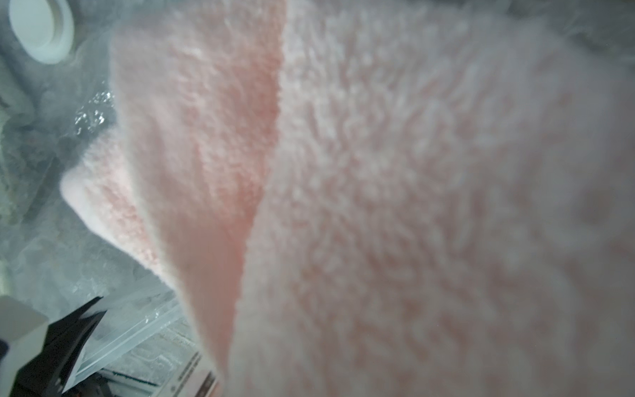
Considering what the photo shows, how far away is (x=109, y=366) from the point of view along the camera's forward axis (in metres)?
0.298

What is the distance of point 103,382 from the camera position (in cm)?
31.6

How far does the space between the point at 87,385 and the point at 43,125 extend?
0.337 meters

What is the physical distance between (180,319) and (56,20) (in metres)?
0.259

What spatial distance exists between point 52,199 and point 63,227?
0.097 ft

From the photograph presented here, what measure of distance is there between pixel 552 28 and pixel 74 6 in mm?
303

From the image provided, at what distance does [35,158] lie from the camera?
22.9cm

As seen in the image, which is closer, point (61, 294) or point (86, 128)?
point (86, 128)

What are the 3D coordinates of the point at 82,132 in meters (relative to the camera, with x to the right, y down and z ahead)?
(-0.208, -0.054, 0.202)

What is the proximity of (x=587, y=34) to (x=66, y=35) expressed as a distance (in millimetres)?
330

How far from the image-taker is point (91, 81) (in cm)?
18.6

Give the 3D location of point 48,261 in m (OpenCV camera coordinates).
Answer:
(-0.324, 0.071, 0.270)

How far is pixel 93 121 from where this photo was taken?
0.196m

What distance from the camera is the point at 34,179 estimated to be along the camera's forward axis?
0.237 m

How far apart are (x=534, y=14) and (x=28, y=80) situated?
37.1 cm

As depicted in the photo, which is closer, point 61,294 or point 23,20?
point 23,20

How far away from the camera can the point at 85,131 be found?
200mm

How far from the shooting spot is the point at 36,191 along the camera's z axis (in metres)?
0.242

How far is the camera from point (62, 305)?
11.31 inches

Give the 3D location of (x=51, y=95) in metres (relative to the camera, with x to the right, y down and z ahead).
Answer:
(-0.237, -0.085, 0.201)
